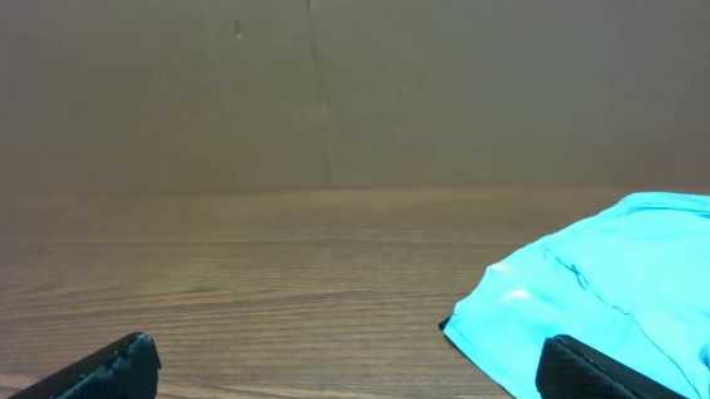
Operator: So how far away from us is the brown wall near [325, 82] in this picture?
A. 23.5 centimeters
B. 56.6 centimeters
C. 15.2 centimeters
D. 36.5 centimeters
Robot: B
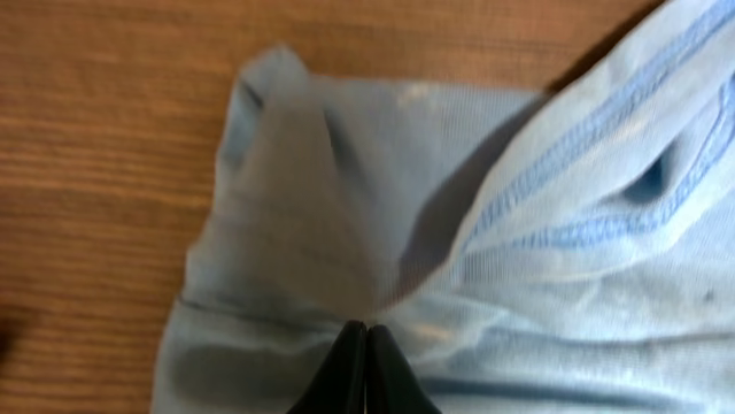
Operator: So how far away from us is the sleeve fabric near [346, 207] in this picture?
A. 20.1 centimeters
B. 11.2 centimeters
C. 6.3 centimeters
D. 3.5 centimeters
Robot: B
